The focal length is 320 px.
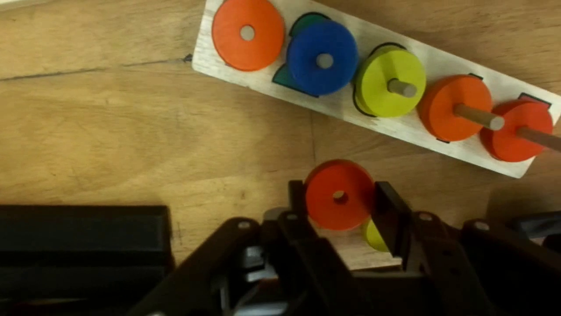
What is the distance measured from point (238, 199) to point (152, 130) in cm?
7.0

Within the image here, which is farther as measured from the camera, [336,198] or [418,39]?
[418,39]

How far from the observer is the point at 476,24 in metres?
0.185

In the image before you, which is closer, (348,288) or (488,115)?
(348,288)

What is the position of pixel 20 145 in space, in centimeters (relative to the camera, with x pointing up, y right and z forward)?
(0.9, -16.1, 19.9)

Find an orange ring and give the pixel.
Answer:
(263, 48)

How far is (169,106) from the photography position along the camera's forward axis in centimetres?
19.4

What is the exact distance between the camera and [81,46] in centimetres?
18.2

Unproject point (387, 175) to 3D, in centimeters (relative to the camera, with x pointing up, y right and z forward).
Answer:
(-1.0, 7.0, 21.3)

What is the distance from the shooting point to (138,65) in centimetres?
18.6

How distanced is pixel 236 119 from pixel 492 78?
0.494ft

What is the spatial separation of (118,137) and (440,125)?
19.1 cm

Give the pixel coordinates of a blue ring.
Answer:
(324, 79)

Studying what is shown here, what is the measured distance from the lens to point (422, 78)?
173mm

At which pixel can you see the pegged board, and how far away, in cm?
[438, 65], 18.0 cm

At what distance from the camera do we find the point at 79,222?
0.676 feet

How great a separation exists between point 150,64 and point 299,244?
0.473ft

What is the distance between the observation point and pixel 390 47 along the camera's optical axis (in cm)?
17.4

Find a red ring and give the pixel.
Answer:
(509, 135)

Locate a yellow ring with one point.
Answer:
(381, 96)

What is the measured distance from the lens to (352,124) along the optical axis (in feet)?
0.662

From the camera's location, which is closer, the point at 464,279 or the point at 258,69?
the point at 464,279

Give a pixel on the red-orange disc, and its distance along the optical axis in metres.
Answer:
(324,206), 0.160 metres
